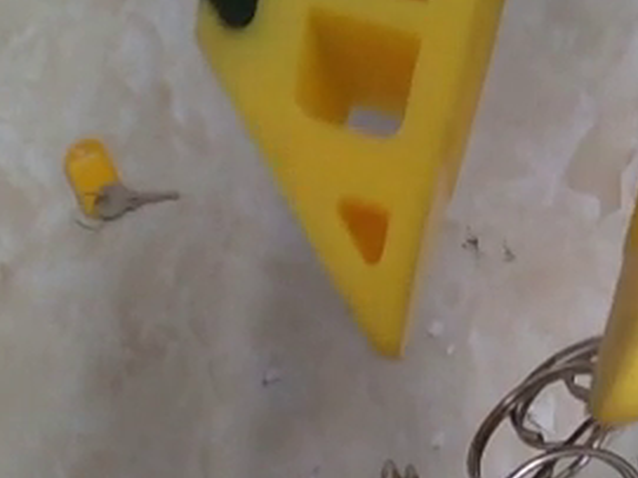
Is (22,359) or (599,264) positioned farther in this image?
(22,359)

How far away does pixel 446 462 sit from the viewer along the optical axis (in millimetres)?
357

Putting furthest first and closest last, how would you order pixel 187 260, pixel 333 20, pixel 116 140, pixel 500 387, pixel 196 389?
pixel 116 140 > pixel 187 260 > pixel 196 389 > pixel 500 387 > pixel 333 20

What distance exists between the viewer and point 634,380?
0.282 ft

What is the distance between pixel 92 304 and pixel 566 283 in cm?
21.7

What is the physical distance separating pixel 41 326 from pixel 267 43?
384mm

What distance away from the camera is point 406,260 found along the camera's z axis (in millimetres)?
88

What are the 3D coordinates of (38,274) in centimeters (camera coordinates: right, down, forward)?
(-13.3, 1.8, 45.8)

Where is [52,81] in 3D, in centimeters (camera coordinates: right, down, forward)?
(-14.0, -8.3, 51.1)

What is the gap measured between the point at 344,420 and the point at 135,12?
26.2cm

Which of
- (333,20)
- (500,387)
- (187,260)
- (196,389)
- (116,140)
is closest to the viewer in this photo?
(333,20)

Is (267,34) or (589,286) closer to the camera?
(267,34)

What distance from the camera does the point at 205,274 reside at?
0.43 metres

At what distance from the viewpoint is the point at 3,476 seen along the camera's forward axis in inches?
16.36

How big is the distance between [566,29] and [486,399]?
180 mm

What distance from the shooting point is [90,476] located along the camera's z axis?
402 mm

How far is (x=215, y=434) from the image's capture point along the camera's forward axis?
1.290 feet

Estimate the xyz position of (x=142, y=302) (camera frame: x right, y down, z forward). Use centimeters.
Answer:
(-8.0, 3.0, 43.3)

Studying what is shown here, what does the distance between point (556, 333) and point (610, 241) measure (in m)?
0.05

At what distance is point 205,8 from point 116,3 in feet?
1.50

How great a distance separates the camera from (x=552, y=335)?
366mm

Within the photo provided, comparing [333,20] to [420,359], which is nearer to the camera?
[333,20]

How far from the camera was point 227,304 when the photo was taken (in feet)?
1.37
